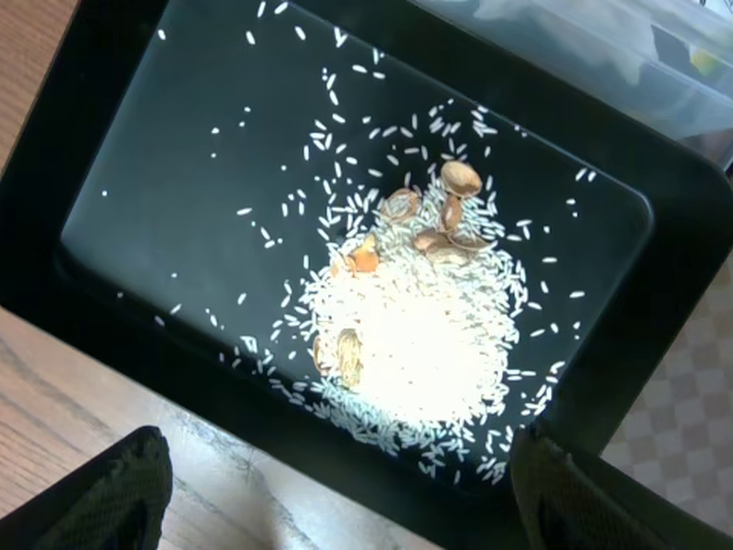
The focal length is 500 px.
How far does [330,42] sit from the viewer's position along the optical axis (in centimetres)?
22.8

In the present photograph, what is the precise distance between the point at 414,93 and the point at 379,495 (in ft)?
0.595

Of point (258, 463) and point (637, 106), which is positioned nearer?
point (637, 106)

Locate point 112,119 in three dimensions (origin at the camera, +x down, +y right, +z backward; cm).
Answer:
(-7.5, -12.3, -23.1)

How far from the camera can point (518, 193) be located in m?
0.234

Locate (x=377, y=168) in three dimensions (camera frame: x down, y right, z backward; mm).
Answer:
(-50, 5, -233)

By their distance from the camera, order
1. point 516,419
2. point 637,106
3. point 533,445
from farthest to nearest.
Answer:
point 516,419 → point 637,106 → point 533,445

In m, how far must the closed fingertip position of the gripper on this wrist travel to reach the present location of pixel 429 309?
0.147

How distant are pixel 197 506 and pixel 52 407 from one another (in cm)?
9.2

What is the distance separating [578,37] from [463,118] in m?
0.056

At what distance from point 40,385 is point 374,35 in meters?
0.240

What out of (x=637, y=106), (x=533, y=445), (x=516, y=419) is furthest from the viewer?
(x=516, y=419)

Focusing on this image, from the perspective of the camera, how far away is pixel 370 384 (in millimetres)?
241

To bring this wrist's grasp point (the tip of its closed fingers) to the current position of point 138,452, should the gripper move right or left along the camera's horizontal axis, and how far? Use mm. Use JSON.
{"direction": "left", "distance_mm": 27}

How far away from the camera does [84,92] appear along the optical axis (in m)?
0.210

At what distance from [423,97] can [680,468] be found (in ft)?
0.712

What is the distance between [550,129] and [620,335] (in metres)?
0.097

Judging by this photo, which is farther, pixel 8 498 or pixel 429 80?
pixel 8 498

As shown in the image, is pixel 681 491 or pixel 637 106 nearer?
pixel 637 106

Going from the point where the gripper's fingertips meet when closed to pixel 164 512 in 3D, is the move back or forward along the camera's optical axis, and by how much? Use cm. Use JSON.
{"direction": "back", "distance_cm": 2.3}

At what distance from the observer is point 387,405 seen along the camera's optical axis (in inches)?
9.56

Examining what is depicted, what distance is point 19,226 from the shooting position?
0.213 metres

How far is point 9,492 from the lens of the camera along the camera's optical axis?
253 mm

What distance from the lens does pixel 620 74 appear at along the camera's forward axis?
0.200m

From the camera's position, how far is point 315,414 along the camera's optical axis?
24.4 centimetres

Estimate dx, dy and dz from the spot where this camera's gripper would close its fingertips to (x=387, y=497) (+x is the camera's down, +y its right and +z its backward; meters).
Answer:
(0.064, 0.016, -0.125)

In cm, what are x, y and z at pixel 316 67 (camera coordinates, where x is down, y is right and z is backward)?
(-9.6, -2.3, -22.9)
